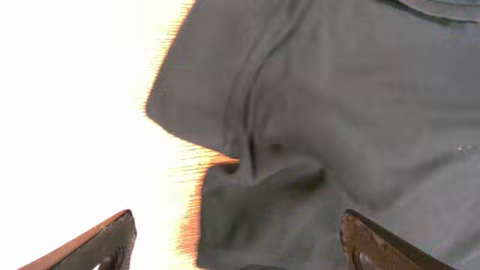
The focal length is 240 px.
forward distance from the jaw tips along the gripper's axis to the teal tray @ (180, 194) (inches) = Not found.
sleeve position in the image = (202, 86)
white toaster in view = No.
